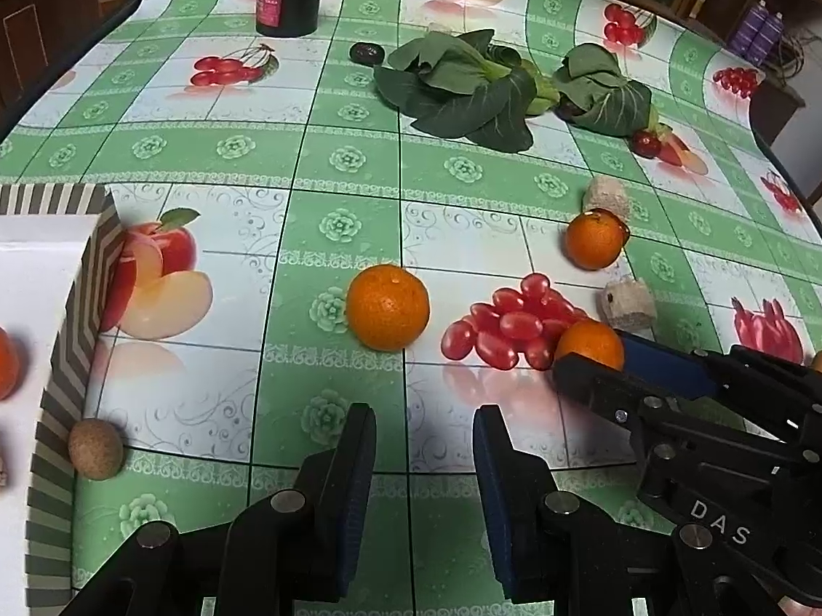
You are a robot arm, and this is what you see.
Prompt: Which one, the brown round fruit at (x=95, y=446) or the orange at (x=386, y=302), is not the rightmost of the two?
Response: the brown round fruit

Prompt: If this photo were printed on thin paper, held up to a light and viewed from the back, on which side would the brown round fruit at (x=95, y=446) be: left or right?
Response: right

Prompt: If y grows downward from the top of the photo, does the orange at (x=386, y=302) have a smaller y than the brown round fruit at (x=95, y=446)?
Response: yes

